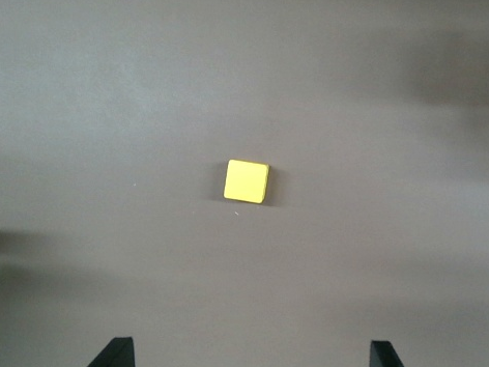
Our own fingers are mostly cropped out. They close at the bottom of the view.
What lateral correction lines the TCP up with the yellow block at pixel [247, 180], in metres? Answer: 0.031 metres left.
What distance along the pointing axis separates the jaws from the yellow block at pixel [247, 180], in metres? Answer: Approximately 0.359 metres.
